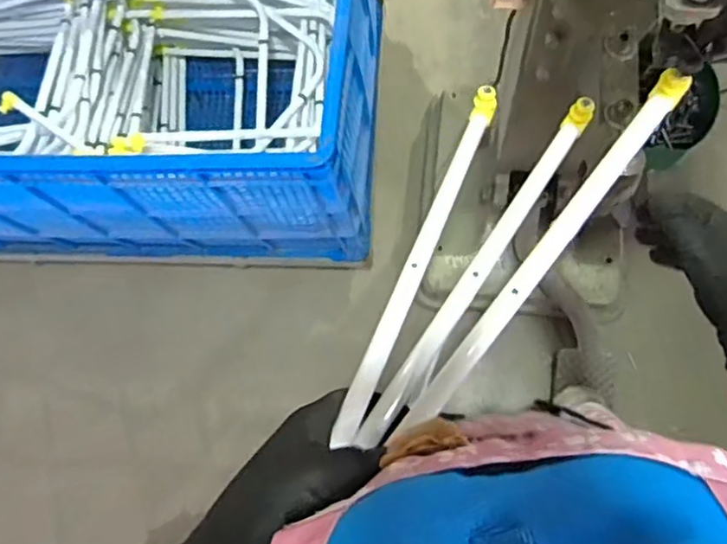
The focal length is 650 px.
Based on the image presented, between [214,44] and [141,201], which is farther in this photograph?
[214,44]

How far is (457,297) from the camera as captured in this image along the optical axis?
502 mm

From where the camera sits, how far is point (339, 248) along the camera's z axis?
1.436 meters

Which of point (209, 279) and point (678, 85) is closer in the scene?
point (678, 85)

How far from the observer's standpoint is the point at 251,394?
159.5 centimetres

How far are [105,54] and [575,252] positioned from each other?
3.664 ft

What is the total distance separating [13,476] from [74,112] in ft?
2.767

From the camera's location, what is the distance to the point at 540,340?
148.7 cm

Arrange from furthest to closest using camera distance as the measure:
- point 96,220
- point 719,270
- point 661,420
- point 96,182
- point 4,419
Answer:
point 4,419
point 661,420
point 96,220
point 96,182
point 719,270

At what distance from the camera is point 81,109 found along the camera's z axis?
4.383ft

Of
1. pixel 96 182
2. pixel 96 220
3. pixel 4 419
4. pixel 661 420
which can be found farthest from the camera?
pixel 4 419

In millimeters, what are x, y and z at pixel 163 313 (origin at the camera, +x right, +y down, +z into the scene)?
(-471, 94, 1624)

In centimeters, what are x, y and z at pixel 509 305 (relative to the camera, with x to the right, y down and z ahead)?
(10.2, 2.3, 44.8)

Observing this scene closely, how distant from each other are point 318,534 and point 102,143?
1.275m

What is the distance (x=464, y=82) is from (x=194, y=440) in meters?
1.132

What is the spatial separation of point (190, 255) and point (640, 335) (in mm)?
1044

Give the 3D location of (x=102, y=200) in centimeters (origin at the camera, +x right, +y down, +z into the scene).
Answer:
(-45.2, -12.9, 118.7)

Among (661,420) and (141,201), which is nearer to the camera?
(141,201)

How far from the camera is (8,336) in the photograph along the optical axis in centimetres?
162.5

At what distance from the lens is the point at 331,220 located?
1.287 metres

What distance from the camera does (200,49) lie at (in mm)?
1604

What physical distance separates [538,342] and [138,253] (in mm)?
932

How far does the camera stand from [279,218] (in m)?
1.256
